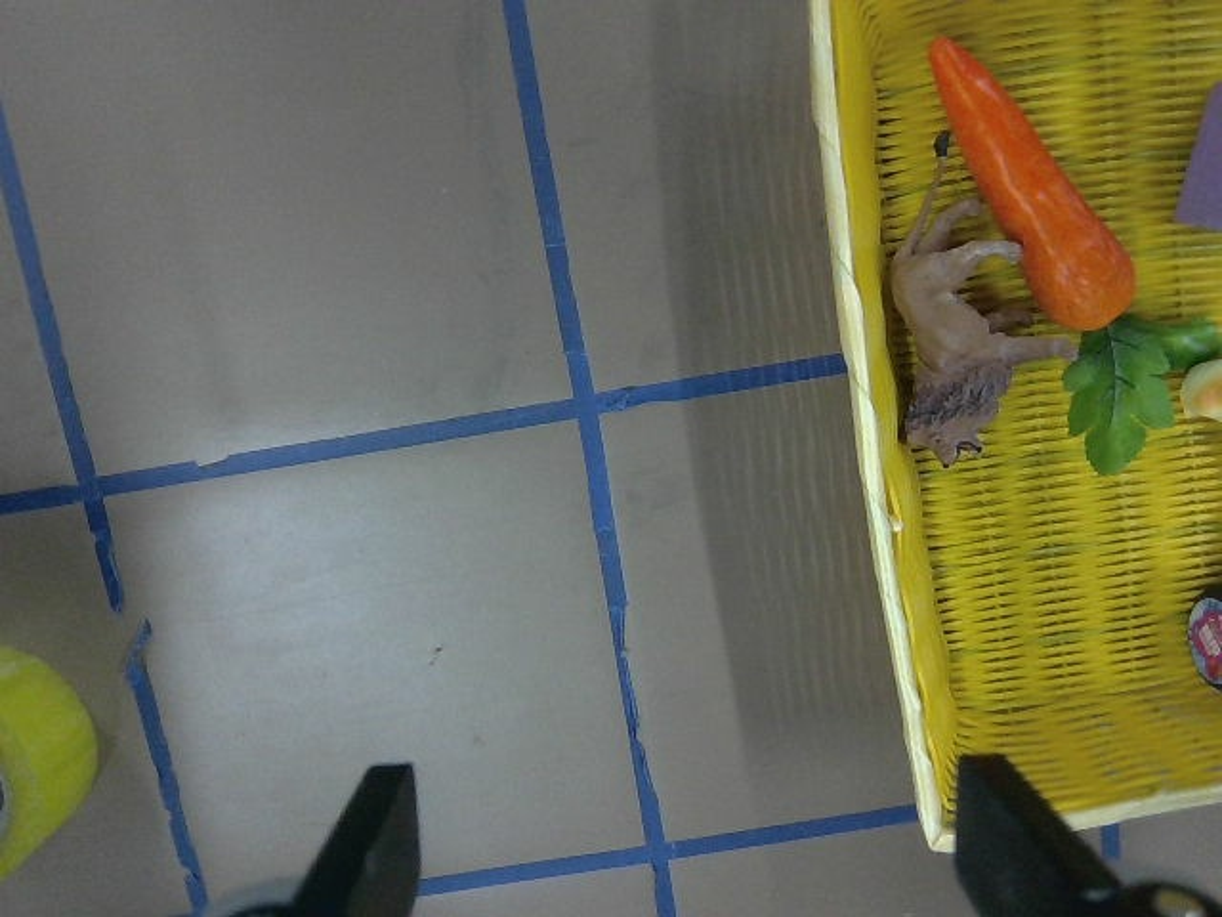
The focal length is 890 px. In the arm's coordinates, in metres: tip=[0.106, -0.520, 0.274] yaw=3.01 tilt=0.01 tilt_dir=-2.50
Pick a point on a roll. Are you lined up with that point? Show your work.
Roll: pixel (48, 740)
Where the gripper would land: (638, 516)
Offset right in the image ≈ -0.291 m
Offset up in the image ≈ -0.100 m
Image right, in the arm's axes = (cos(yaw), sin(yaw)) = (cos(3.01), sin(3.01)) = (-0.991, 0.131)
Image up, in the arm's axes = (-sin(yaw), cos(yaw)) = (-0.131, -0.991)
Move = offset right × image right + offset up × image up = -0.291 × (-0.991, 0.131) + (-0.100) × (-0.131, -0.991) = (0.301, 0.061) m
Target = tip + move = (0.106, -0.520) + (0.301, 0.061) = (0.407, -0.459) m
Distance to move = √(0.301² + 0.061²) = 0.307 m
Lined up (within 0.02 m)? 0.307 ≥ 0.02, so no
